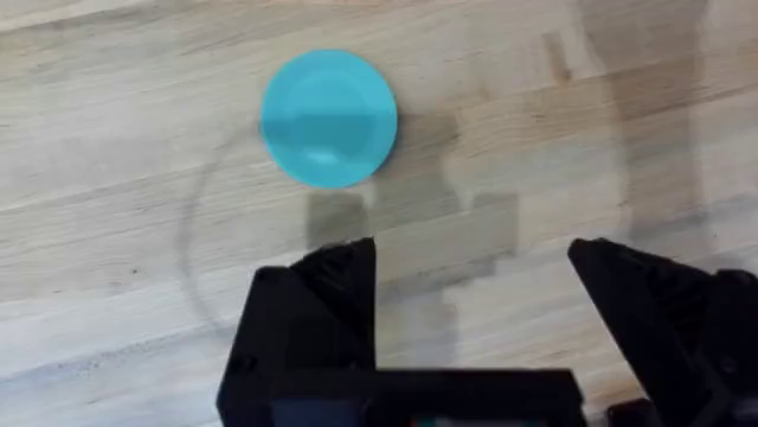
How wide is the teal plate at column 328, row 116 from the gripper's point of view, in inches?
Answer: 4.6 inches
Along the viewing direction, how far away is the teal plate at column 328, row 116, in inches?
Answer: 14.6 inches
